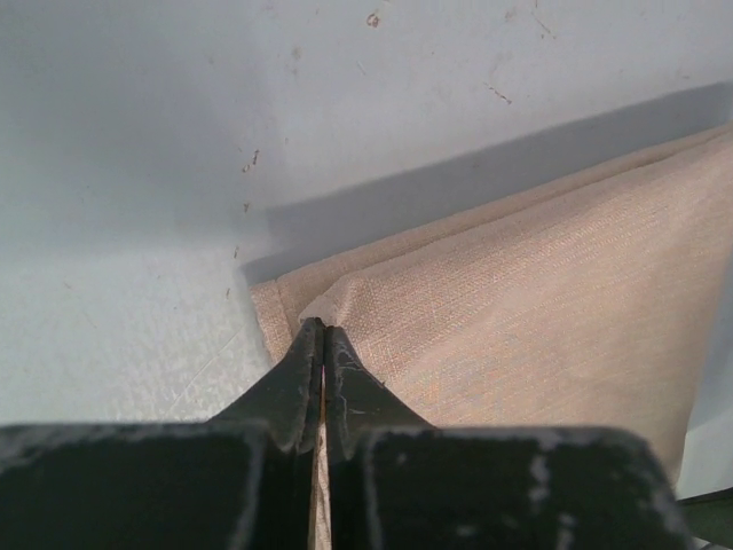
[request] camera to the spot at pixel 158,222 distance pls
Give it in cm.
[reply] Approx. 14.6 cm
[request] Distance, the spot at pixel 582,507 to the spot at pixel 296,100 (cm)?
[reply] Approx. 14.3 cm
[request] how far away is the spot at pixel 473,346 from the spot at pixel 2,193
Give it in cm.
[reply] Approx. 17.6 cm
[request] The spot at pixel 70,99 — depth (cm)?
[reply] Approx. 12.4 cm
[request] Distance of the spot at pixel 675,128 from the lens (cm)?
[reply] Approx. 23.5 cm
